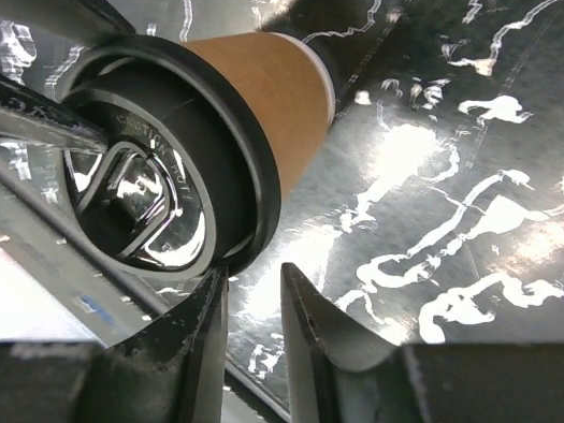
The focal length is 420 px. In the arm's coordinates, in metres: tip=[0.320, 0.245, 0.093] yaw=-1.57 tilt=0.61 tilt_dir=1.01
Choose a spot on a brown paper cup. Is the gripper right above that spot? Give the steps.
Brown paper cup: pixel (280, 77)
Where the gripper would land: (344, 171)
Error right in the picture ≈ -0.011 m
Error up in the picture ≈ 0.057 m
Picture right, in the arm's axes = (cos(yaw), sin(yaw)) = (cos(-1.57), sin(-1.57)) = (0.001, -1.000)
Picture up, in the arm's axes = (-sin(yaw), cos(yaw)) = (1.000, 0.001)
Move = error right · picture right + error up · picture up = -0.011 · (0.001, -1.000) + 0.057 · (1.000, 0.001) = (0.057, 0.011) m
New position = tip + move = (0.320, 0.245) + (0.057, 0.011) = (0.377, 0.256) m
Distance to move = √(0.057² + 0.011²) = 0.058 m
Lined up (within 0.02 m)? 0.058 ≥ 0.02, so no
